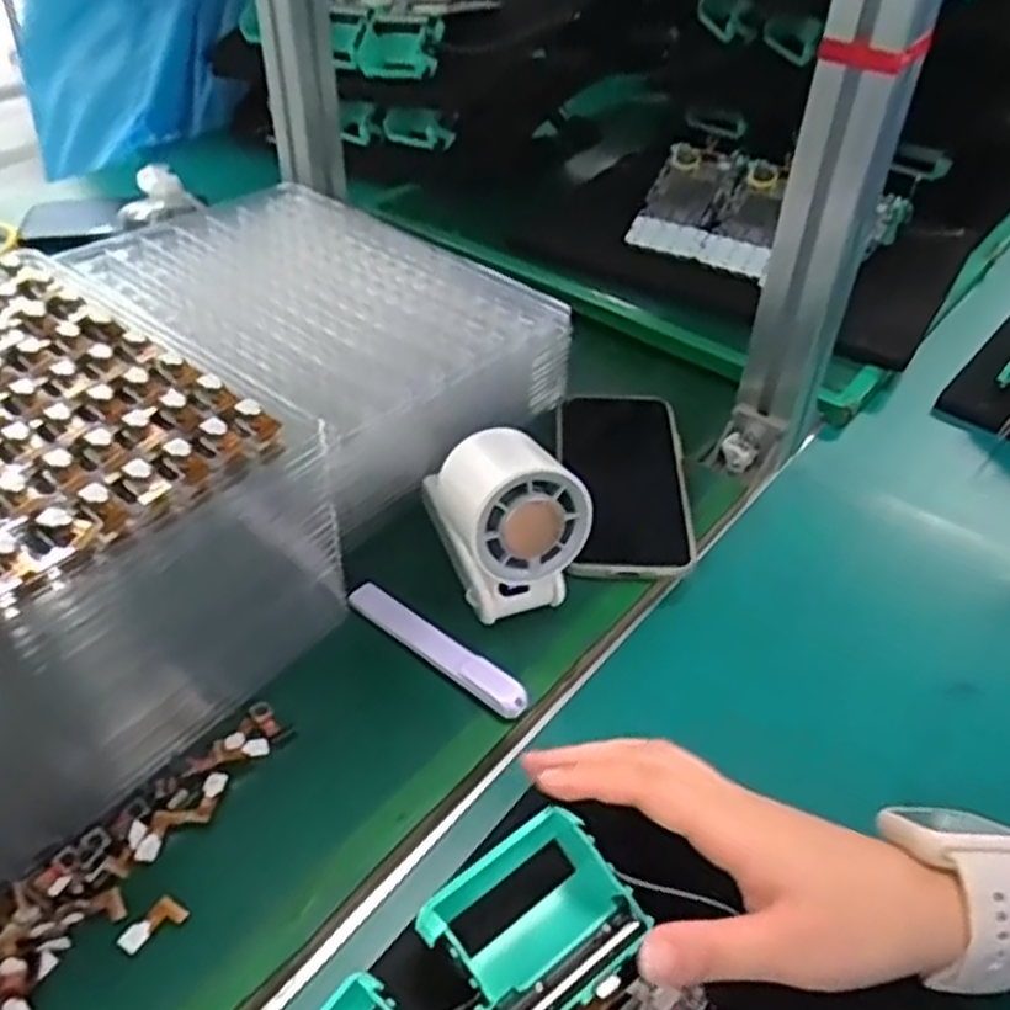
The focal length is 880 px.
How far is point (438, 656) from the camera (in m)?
0.43
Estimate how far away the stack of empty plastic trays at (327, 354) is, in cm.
60.0
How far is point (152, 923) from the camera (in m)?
0.34
